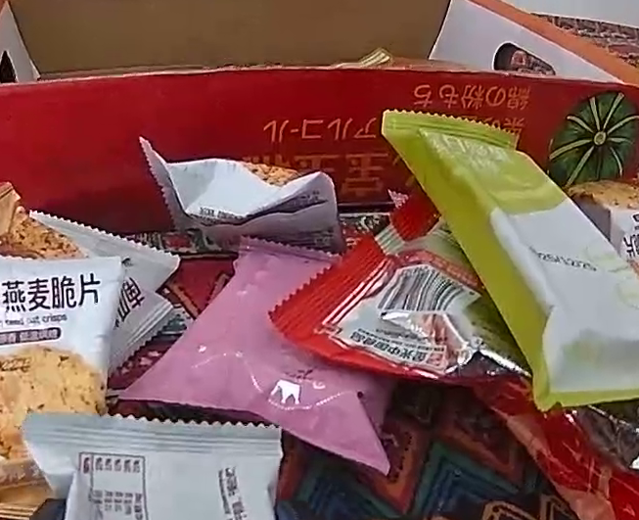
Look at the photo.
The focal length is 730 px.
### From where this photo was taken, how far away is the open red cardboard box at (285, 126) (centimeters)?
It's 28.6 cm away.

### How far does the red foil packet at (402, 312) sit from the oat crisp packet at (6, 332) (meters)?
approx 0.110 m

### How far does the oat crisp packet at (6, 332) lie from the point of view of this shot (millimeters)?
Depth: 188 mm.

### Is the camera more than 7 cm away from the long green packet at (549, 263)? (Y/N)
Y.

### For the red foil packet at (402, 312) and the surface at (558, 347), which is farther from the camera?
The red foil packet at (402, 312) is further away.

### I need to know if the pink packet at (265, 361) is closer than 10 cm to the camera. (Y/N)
N.

